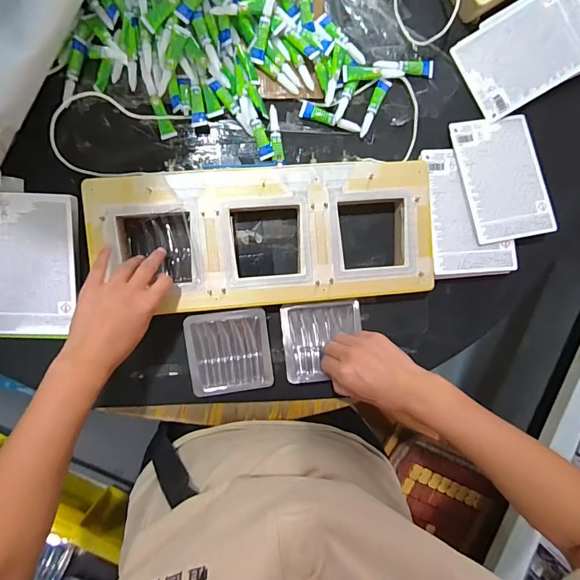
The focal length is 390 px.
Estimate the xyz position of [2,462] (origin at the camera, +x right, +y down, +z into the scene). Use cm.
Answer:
(-24.7, 14.9, 33.8)

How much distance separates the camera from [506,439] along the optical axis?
39.1 centimetres

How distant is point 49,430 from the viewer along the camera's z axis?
1.183 ft

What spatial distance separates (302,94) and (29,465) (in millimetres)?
502

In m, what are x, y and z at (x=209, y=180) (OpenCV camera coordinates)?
(-0.098, -0.133, 0.478)

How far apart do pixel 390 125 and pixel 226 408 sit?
44.9cm

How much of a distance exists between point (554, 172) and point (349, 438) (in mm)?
498

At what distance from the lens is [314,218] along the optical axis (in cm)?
49.5

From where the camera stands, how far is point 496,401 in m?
1.373

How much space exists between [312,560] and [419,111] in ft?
1.726

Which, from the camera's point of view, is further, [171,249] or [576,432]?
[576,432]

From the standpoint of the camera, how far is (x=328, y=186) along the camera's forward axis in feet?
1.625

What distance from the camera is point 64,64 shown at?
477 mm

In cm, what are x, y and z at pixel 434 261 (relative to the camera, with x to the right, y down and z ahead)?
(18.9, -3.7, 51.6)

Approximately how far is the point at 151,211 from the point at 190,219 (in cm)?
5.0

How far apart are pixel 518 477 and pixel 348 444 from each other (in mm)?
186

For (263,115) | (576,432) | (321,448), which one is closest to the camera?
(321,448)

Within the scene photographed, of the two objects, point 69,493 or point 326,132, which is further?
point 69,493

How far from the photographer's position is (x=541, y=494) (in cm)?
36.5

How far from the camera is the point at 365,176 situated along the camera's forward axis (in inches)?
19.56

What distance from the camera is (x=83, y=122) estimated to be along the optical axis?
1.636ft

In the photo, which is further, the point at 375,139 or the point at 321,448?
the point at 375,139

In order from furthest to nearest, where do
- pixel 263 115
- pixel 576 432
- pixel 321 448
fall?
1. pixel 576 432
2. pixel 263 115
3. pixel 321 448
